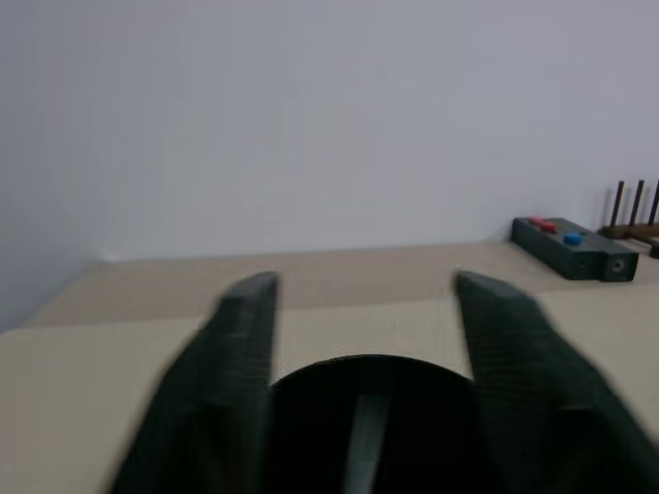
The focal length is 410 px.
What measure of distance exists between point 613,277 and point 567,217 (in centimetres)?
20.9

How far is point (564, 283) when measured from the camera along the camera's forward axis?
1.681ft

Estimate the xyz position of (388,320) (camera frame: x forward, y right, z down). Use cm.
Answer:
(40.6, 5.8, 7.1)

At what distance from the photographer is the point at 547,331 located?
2.76 inches

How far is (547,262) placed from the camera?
0.569 meters

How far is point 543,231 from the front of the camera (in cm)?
60.1

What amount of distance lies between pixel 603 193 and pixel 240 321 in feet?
2.585

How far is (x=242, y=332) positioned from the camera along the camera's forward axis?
7.0 centimetres

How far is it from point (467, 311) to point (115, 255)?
0.591 m

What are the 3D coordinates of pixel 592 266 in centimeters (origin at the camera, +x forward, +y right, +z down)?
(51.6, 33.5, 2.1)

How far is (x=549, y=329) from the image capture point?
2.81 inches

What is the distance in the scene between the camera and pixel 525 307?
0.250 ft

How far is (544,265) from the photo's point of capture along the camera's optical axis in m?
0.573

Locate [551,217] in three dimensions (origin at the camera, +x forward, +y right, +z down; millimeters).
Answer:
(685, 374, -54)

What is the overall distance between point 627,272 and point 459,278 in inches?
20.99

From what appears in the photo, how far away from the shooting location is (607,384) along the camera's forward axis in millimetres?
63
